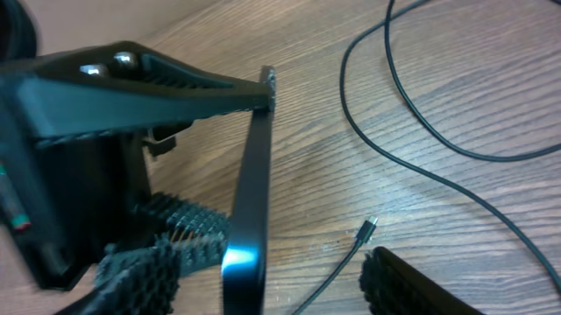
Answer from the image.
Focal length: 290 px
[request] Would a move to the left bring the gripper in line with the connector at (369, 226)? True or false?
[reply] false
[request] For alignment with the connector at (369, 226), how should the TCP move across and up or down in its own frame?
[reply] 9.0 centimeters to the right; 11.0 centimeters down
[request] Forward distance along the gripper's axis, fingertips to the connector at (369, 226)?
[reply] roughly 15.8 centimeters
